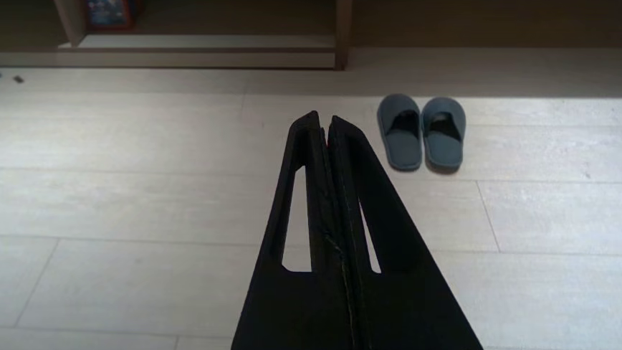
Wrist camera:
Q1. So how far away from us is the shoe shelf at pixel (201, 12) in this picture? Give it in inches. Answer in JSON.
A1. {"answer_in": 58.4}

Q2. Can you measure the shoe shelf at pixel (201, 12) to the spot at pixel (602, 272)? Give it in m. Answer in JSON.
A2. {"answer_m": 1.302}

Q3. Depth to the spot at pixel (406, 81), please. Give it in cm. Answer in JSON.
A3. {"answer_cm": 135.0}

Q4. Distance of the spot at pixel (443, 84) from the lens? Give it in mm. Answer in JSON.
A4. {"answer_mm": 1339}

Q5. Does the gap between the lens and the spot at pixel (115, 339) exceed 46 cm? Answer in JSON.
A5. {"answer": true}

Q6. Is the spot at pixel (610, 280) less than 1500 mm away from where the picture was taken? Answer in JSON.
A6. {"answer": true}

